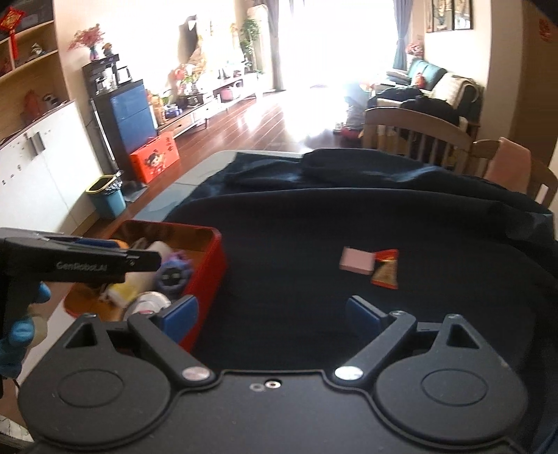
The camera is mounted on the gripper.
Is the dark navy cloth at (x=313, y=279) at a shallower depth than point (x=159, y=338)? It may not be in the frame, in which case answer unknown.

Nope.

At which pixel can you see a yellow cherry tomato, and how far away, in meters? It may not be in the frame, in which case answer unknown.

unknown

